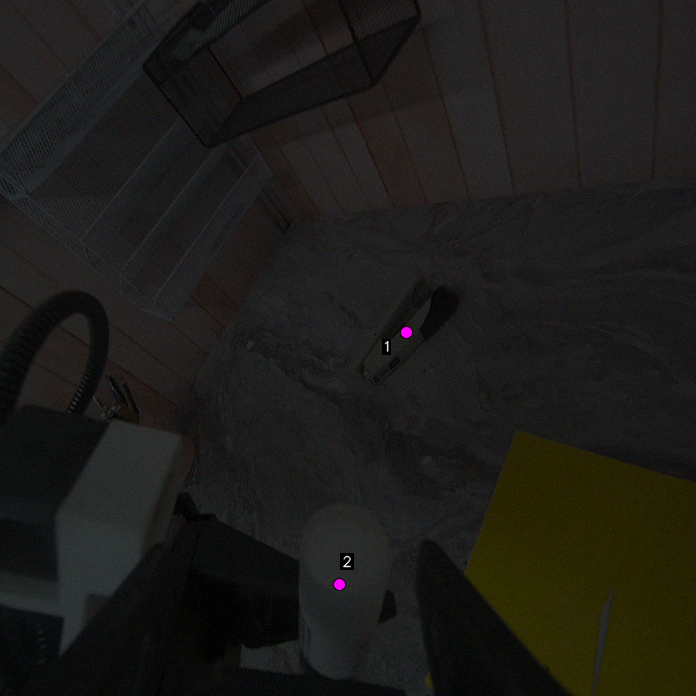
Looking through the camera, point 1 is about four hundred eighty-eight millimetres away.
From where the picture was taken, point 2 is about one hundred two millimetres away.
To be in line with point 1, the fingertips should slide one hundred forty-nine millimetres right.
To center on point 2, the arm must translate right.
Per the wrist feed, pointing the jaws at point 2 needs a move down.
